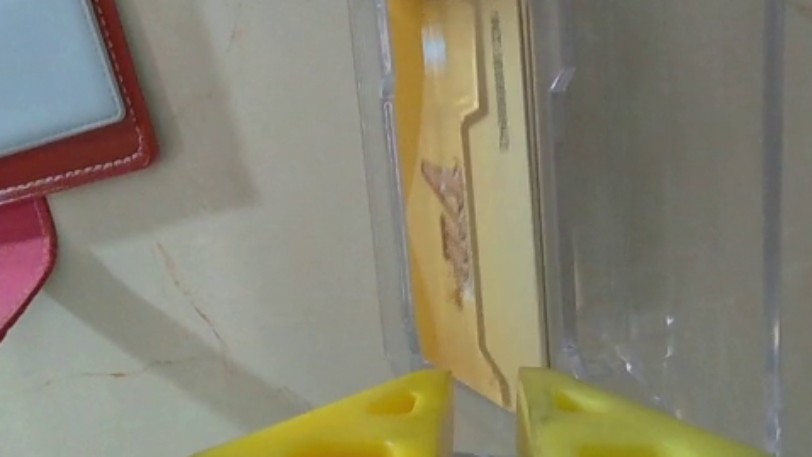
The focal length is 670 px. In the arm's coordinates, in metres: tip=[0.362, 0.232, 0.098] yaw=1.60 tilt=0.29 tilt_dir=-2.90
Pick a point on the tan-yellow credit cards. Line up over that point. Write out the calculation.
Tan-yellow credit cards: at (454, 204)
Spot straight below the gripper: (497, 296)
Error right in the picture ≈ -0.010 m
Error up in the picture ≈ 0.015 m
Picture right, in the arm's axes = (cos(yaw), sin(yaw)) = (cos(1.60), sin(1.60)) = (-0.029, 1.000)
Picture up, in the arm's axes = (-sin(yaw), cos(yaw)) = (-1.000, -0.029)
Move = error right · picture right + error up · picture up = -0.010 · (-0.029, 1.000) + 0.015 · (-1.000, -0.029) = (-0.015, -0.010) m
New position = tip + move = (0.362, 0.232) + (-0.015, -0.010) = (0.347, 0.222) m
Distance to move = √((-0.015)² + (-0.010)²) = 0.018 m
Lined up before moving (within 0.02 m)? 0.018 < 0.02, so yes
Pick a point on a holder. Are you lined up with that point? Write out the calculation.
Holder: at (4, 28)
Spot straight below the gripper: (497, 296)
Error right in the picture ≈ -0.129 m
Error up in the picture ≈ 0.053 m
Picture right, in the arm's axes = (cos(yaw), sin(yaw)) = (cos(1.60), sin(1.60)) = (-0.029, 1.000)
Picture up, in the arm's axes = (-sin(yaw), cos(yaw)) = (-1.000, -0.029)
Move = error right · picture right + error up · picture up = -0.129 · (-0.029, 1.000) + 0.053 · (-1.000, -0.029) = (-0.049, -0.131) m
New position = tip + move = (0.362, 0.232) + (-0.049, -0.131) = (0.313, 0.101) m
Distance to move = √((-0.049)² + (-0.131)²) = 0.140 m
Lined up (within 0.02 m)? 0.140 ≥ 0.02, so no
